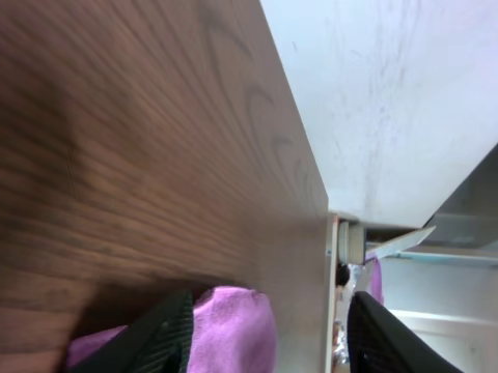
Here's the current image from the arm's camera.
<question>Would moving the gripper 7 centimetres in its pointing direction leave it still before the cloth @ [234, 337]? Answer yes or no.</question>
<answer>yes</answer>
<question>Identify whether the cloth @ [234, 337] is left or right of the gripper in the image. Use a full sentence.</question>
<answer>Horizontally, the cloth @ [234, 337] is offset from the gripper to the left.</answer>
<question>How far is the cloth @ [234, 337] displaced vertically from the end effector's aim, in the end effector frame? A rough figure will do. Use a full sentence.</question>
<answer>In the wrist view, the vertical jog that puts the tool tip in line with the cloth @ [234, 337] is 15 centimetres down.</answer>
